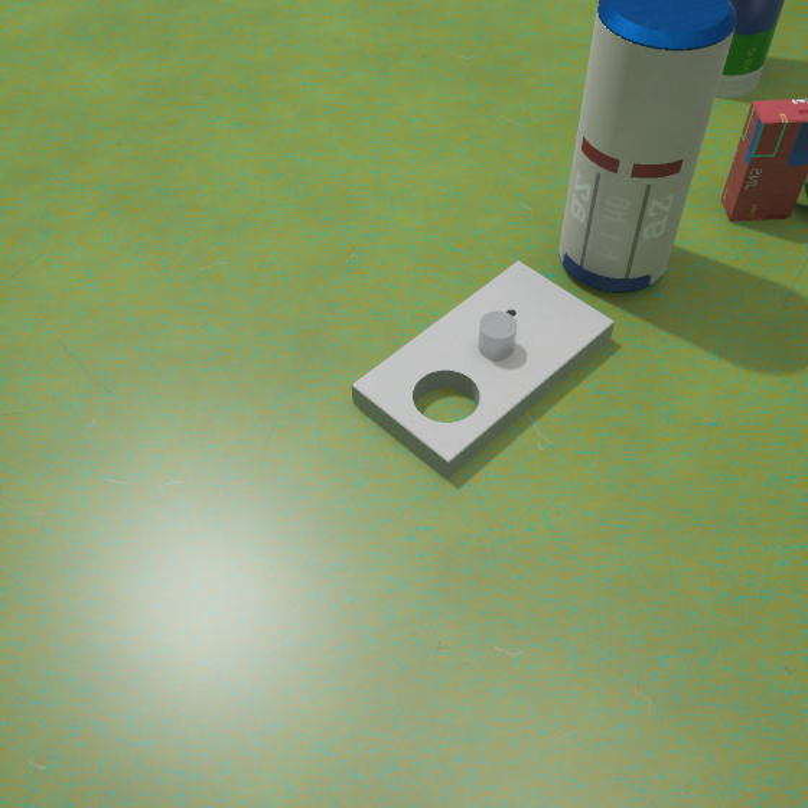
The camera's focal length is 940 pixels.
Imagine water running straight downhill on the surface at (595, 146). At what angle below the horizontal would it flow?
About 90°.

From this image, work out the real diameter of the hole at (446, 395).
About 3 cm.

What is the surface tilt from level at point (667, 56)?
About 90°.

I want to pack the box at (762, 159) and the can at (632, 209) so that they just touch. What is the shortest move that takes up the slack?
About 4 cm.

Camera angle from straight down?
About 38°.

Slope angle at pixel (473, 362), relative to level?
About 0°.

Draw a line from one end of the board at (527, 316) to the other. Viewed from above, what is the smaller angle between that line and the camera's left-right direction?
About 45°.

